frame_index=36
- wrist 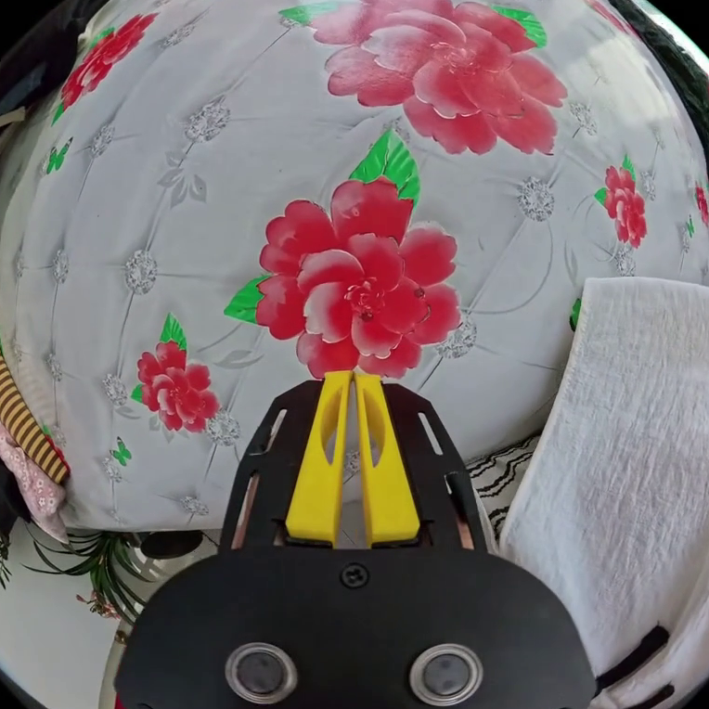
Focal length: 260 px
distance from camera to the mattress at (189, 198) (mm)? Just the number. 161
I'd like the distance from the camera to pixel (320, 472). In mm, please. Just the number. 73
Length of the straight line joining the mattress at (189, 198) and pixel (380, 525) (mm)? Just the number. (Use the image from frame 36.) 240
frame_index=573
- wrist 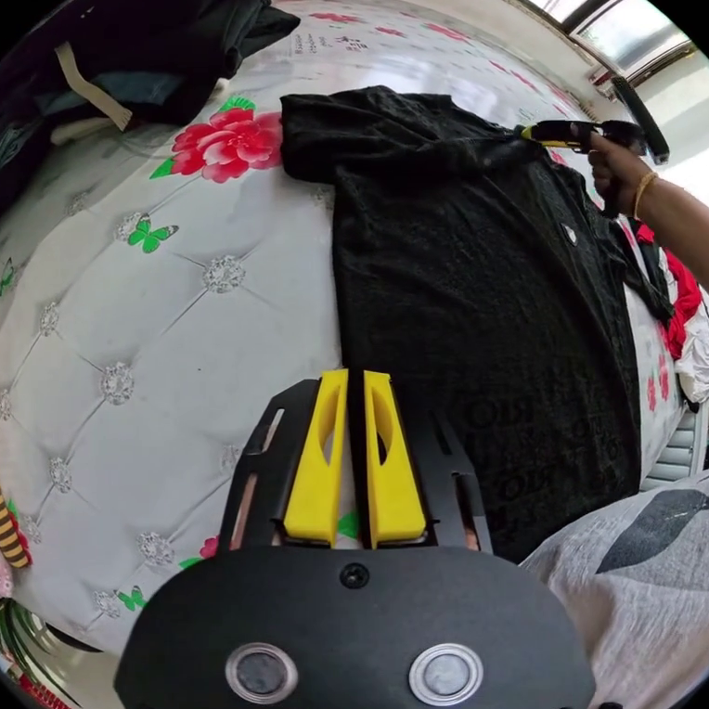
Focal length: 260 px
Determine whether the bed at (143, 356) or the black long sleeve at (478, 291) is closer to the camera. bed
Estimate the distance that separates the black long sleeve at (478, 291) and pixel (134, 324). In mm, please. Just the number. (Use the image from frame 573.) 346
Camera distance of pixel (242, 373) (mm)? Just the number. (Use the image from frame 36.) 206
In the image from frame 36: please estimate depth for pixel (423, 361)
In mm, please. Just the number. 203
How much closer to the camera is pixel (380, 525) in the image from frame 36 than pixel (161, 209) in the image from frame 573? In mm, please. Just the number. 151
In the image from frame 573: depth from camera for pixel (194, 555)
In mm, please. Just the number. 164
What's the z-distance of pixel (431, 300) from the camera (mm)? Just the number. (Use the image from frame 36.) 190
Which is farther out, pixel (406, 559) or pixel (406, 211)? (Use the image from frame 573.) pixel (406, 211)
